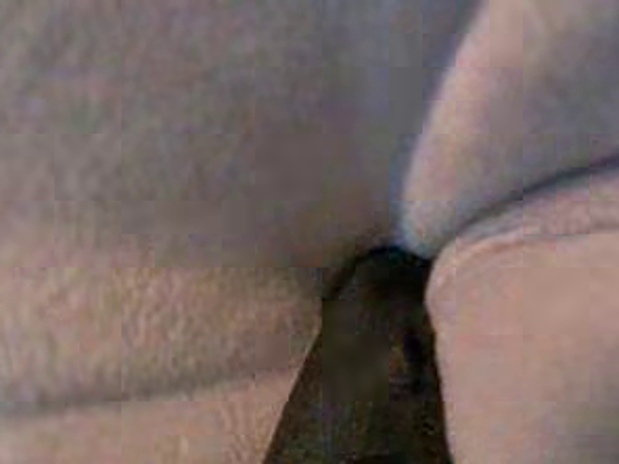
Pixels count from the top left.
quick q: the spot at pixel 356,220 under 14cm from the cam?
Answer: yes
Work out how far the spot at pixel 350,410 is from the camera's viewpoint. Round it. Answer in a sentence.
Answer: In this image, the depth of the spot at pixel 350,410 is roughly 6cm.
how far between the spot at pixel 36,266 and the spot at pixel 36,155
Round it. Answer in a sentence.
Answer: A string stretched from the spot at pixel 36,266 to the spot at pixel 36,155 would measure 1cm.
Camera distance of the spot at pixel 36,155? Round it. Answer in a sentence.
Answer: The estimated depth of the spot at pixel 36,155 from the camera is 6cm.
